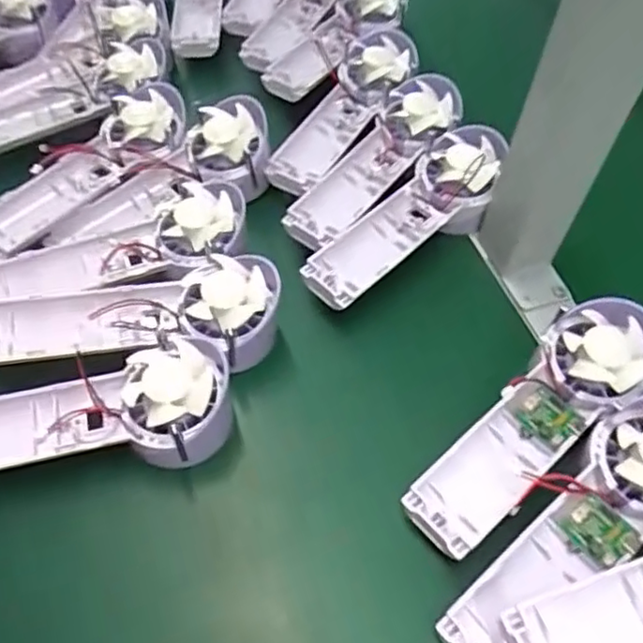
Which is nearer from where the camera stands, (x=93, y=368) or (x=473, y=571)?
(x=473, y=571)

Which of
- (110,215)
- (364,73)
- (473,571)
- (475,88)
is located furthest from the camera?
(475,88)

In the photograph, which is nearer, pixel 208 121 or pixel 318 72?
pixel 208 121

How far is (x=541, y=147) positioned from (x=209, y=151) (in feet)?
0.735

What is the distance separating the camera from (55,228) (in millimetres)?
435

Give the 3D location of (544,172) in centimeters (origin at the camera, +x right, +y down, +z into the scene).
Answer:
(13.5, -9.0, 38.5)

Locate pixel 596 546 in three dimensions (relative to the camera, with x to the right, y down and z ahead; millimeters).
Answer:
(136, 112, 313)

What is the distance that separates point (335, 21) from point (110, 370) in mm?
393

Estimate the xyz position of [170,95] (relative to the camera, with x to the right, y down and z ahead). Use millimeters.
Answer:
(-110, -165, 461)

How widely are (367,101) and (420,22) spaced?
64.6 centimetres

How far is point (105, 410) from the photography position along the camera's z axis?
35.0 cm

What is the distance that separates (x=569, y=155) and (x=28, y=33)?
0.461m

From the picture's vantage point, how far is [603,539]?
12.52 inches

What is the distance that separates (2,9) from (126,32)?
12.3cm

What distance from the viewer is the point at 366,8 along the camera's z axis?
0.571 m

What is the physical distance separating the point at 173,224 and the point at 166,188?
0.192 feet

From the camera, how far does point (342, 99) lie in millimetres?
511

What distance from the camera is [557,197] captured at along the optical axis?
0.396m

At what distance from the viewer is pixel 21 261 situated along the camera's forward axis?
1.307 feet

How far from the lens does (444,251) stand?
50.6 centimetres

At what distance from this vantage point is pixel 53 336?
367 millimetres

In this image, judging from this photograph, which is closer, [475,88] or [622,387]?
[622,387]

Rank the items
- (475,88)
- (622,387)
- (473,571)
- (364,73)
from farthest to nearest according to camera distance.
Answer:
1. (475,88)
2. (364,73)
3. (622,387)
4. (473,571)
